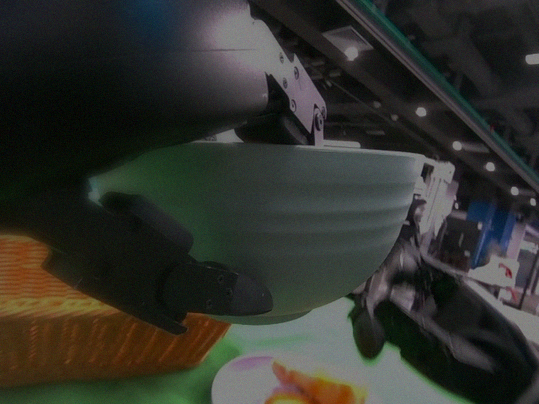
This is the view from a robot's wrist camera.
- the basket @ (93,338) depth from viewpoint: 11.1in
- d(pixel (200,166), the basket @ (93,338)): 9.2in
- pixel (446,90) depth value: 162.0in
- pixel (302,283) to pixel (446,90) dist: 186.1in
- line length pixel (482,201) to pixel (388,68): 121.7in
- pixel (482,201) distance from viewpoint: 226.5in
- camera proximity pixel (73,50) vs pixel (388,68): pixel (73,50)
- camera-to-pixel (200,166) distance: 5.2in
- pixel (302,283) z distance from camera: 6.2in
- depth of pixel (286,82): 5.1in
